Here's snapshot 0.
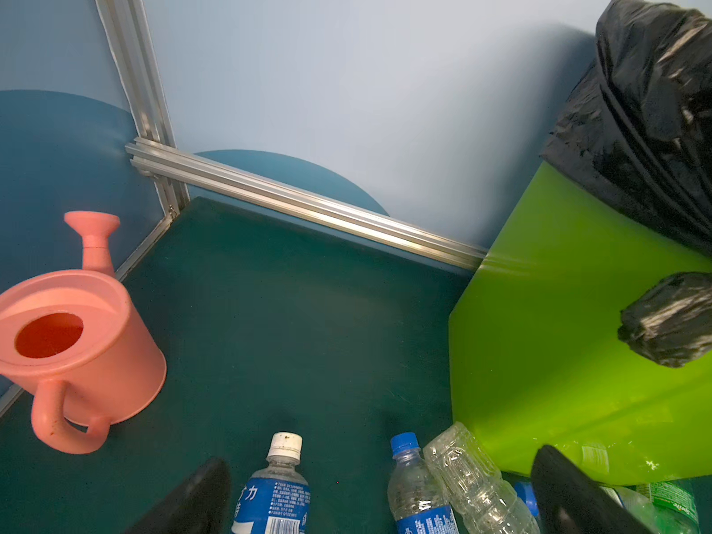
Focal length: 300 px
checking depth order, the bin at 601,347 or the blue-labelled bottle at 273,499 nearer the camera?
the bin

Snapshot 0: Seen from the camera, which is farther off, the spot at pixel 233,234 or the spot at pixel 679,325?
the spot at pixel 233,234

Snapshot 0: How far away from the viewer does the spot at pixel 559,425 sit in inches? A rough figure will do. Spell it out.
nine inches

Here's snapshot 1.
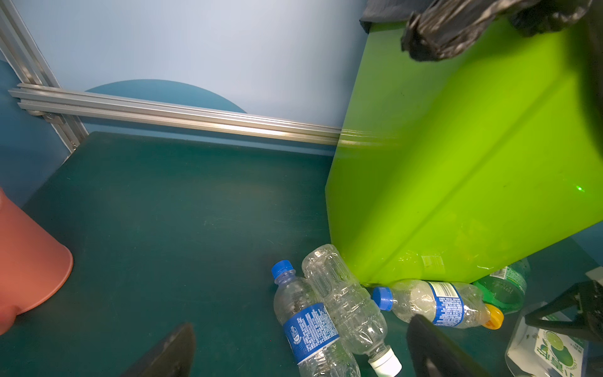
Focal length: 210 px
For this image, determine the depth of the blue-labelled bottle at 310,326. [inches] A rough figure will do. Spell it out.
nine inches

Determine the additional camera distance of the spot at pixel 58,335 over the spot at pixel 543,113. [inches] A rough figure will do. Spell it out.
four inches

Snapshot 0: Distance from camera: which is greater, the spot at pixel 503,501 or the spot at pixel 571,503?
the spot at pixel 503,501

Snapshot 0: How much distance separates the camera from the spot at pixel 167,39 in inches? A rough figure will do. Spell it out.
sixteen inches

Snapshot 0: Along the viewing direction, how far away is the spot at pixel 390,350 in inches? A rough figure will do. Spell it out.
sixteen inches

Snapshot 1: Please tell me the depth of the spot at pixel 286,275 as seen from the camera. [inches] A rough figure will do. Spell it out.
eleven inches

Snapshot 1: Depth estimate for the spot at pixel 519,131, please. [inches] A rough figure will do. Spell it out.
five inches

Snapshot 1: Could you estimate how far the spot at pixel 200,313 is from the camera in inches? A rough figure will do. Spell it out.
eleven inches

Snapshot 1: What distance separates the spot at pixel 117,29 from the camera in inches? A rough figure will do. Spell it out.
thirteen inches

